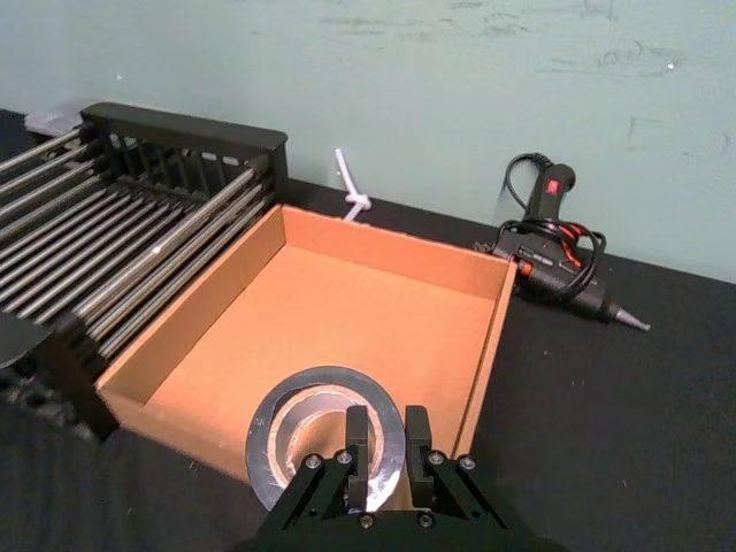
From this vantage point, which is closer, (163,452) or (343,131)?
(163,452)

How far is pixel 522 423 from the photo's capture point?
0.275m

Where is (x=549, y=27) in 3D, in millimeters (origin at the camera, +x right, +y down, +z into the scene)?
(131, -187, 328)

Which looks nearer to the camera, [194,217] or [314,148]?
[194,217]

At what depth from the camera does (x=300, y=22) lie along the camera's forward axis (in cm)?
39.7

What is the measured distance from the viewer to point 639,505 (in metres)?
0.238

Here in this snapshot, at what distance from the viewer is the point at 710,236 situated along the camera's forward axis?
37.4 cm

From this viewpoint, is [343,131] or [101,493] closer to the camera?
[101,493]

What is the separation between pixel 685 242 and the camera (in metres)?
0.384

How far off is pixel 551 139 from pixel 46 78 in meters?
0.623

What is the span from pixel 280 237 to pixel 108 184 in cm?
20.9

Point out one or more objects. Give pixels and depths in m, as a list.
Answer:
- silver tape [324, 429]: 0.265 m
- brown box [380, 238]: 0.364 m

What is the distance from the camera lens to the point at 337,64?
1.337ft

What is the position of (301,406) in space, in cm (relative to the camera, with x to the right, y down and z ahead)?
(-2.9, 5.2, 18.9)

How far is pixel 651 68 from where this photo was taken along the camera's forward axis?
1.049 feet

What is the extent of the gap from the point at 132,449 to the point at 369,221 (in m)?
0.275

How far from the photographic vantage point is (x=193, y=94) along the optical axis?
19.56 inches

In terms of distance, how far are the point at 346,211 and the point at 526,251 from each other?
0.609 ft
